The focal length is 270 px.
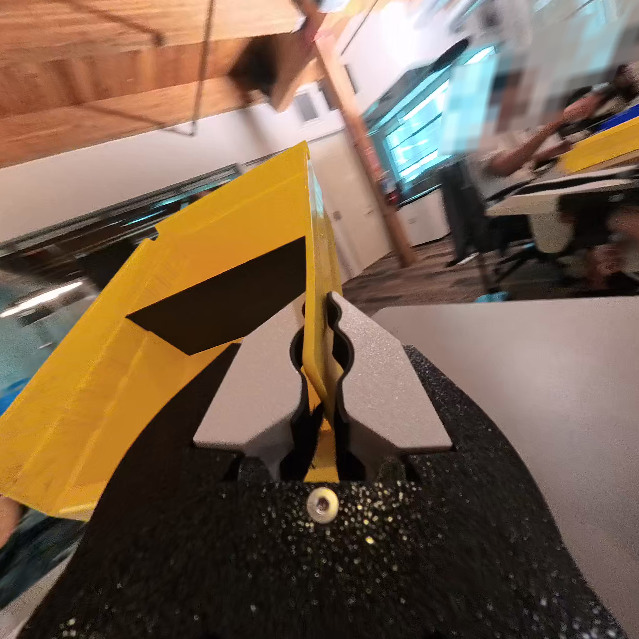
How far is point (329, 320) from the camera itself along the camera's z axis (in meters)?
0.128

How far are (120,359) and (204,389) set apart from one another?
0.209 m

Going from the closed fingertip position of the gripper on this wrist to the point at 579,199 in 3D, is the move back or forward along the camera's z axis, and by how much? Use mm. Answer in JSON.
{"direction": "forward", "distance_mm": 75}

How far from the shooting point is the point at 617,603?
0.196 m

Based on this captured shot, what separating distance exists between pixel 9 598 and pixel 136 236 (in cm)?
337.9

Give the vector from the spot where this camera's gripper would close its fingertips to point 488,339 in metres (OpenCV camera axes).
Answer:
(0.333, 0.056, 0.378)

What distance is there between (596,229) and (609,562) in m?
0.276

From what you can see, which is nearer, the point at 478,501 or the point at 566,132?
the point at 478,501

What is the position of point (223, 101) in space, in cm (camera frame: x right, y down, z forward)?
(-133.3, -302.3, 370.9)

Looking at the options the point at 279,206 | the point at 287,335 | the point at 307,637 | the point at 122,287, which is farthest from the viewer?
the point at 279,206

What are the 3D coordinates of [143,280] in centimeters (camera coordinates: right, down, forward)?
(-18.7, -4.1, 28.5)

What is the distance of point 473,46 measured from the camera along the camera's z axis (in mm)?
4492

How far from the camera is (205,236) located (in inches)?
13.40

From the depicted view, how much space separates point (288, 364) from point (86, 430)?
0.202 meters

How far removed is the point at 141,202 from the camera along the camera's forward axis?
340.4cm

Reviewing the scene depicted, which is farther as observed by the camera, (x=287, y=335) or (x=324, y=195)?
(x=324, y=195)

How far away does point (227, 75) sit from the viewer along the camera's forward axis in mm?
3710

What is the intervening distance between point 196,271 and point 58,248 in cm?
406.5

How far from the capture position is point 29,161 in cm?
284.1

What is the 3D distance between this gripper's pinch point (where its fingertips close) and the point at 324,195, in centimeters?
499.7

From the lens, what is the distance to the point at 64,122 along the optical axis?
291.9 cm

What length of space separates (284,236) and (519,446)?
0.385 m

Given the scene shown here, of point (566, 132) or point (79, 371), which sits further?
point (566, 132)

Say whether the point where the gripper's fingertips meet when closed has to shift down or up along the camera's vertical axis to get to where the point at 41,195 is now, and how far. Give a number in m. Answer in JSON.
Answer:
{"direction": "up", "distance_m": 1.328}

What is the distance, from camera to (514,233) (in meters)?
1.752

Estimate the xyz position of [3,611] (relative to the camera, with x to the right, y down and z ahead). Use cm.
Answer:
(-59.3, 54.8, 50.3)

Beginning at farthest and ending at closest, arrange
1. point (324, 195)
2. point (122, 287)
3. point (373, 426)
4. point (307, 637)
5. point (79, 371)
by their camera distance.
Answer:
point (324, 195) > point (122, 287) > point (79, 371) > point (373, 426) > point (307, 637)
